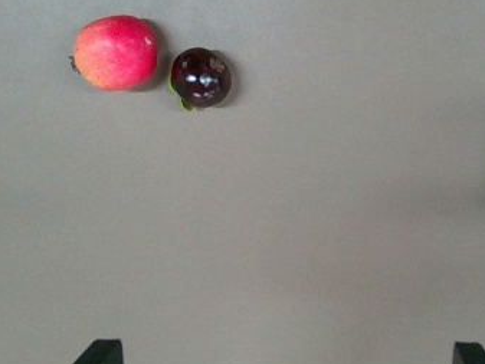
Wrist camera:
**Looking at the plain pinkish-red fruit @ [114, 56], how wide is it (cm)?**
About 7.8 centimeters, judging by the image.

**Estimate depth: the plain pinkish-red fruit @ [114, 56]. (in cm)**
Close to 53.6 centimeters.

